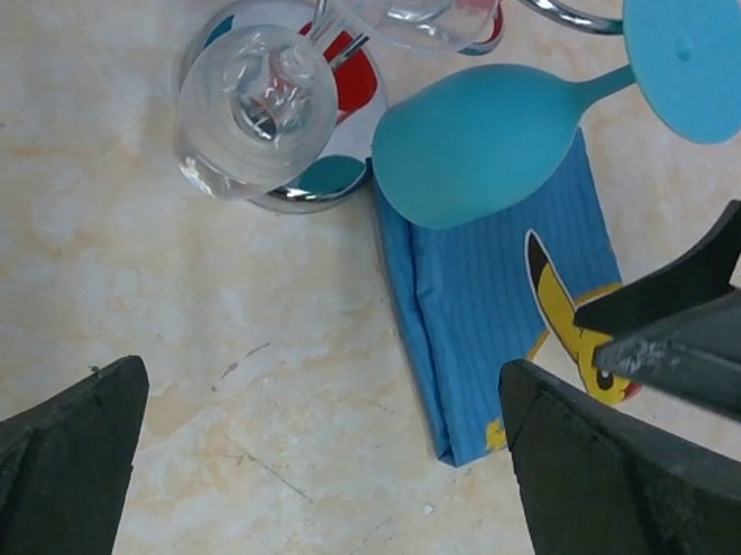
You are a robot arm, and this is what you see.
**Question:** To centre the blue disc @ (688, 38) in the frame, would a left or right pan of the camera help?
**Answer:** Right.

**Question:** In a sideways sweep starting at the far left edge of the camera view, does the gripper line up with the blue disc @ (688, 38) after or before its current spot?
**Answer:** After.

